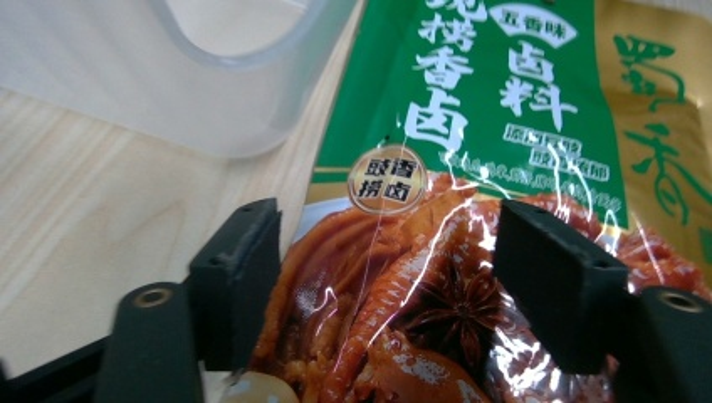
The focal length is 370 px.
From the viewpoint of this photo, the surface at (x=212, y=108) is 4.7 in away.
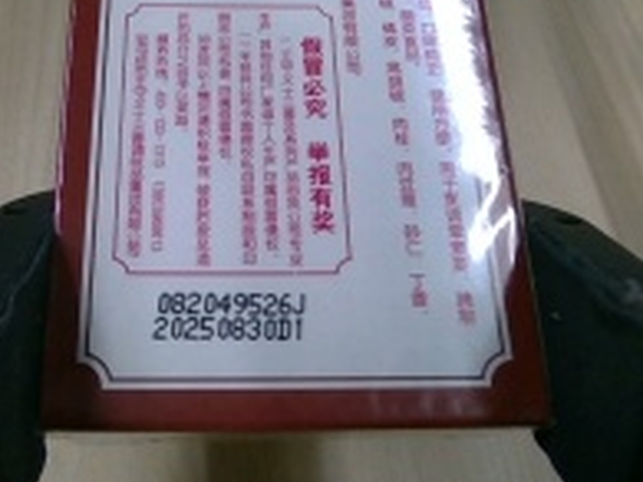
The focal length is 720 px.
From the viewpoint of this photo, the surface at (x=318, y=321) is 3.0 in away.
